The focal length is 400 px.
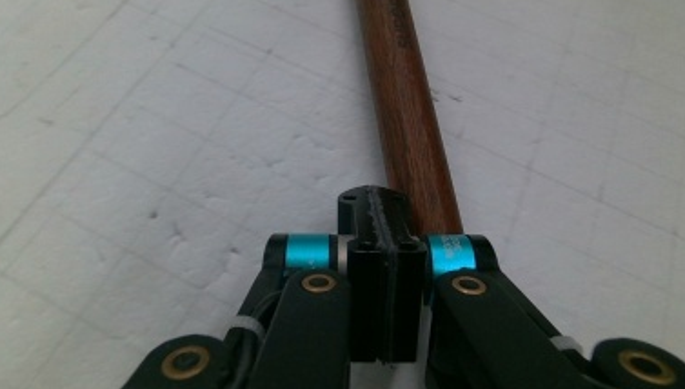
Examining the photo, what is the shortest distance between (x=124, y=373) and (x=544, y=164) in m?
0.137

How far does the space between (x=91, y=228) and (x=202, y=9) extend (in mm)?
86

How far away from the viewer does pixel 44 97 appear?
123 mm

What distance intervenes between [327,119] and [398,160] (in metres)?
0.040

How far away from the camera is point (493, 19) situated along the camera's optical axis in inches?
6.14

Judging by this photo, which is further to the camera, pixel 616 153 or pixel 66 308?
pixel 616 153

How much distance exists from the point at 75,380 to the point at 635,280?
0.510 feet

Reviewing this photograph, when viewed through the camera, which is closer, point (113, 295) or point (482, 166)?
point (113, 295)

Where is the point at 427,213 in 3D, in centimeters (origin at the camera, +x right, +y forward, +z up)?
(2.0, 9.2, -0.4)

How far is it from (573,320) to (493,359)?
0.244 ft

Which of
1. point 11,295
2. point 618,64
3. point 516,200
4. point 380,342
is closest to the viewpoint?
point 380,342

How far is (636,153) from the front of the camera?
137 millimetres

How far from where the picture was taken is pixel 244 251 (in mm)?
110

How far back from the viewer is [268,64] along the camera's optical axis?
136mm

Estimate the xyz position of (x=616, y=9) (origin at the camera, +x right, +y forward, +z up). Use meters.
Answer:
(0.113, 0.166, 0.076)

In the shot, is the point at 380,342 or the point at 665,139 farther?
the point at 665,139

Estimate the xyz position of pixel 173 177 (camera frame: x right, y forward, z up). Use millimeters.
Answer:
(-50, 116, 5)

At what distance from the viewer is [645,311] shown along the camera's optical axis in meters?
0.115

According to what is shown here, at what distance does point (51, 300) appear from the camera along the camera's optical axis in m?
0.099

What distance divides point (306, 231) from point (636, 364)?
7.9cm

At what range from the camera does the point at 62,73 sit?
0.416 ft

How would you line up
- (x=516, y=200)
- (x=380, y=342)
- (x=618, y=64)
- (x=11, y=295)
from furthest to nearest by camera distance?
(x=618, y=64) > (x=516, y=200) > (x=11, y=295) > (x=380, y=342)

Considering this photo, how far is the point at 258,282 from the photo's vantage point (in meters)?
0.077
